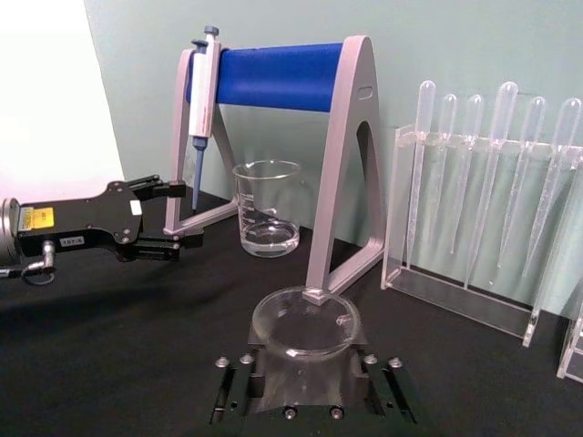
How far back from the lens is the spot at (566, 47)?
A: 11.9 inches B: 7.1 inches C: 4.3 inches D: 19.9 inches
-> A: 11.9 inches
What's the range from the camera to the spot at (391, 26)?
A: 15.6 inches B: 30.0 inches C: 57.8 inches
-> A: 15.6 inches
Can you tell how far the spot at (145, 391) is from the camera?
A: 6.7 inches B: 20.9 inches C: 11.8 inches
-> C: 11.8 inches
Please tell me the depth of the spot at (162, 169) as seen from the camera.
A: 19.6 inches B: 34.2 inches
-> B: 34.2 inches
